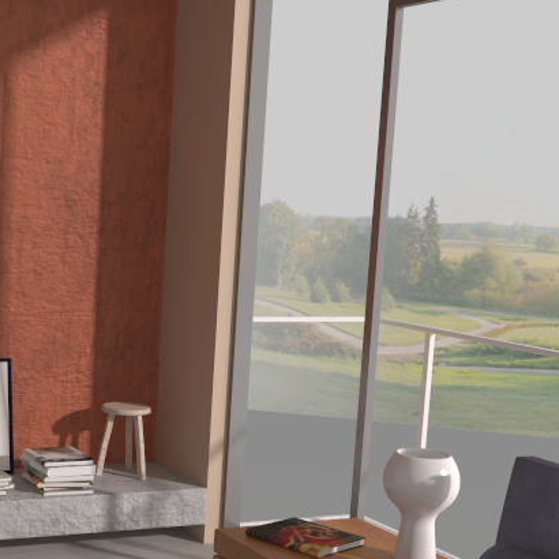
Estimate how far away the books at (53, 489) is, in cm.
562.7
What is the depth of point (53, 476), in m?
5.604
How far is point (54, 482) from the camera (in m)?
5.590
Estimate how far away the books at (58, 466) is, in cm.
561.3
